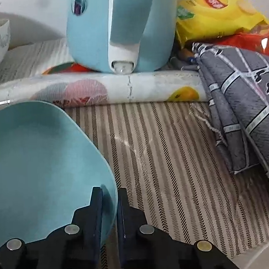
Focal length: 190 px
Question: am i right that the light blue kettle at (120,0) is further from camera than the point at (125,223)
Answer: yes

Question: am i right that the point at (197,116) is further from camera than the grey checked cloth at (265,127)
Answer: yes

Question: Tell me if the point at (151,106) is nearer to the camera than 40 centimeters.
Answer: yes

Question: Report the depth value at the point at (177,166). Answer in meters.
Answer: 0.159 meters

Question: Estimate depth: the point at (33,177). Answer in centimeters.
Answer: 13.3 centimeters

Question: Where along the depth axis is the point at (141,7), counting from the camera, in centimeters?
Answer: 11.2 centimeters

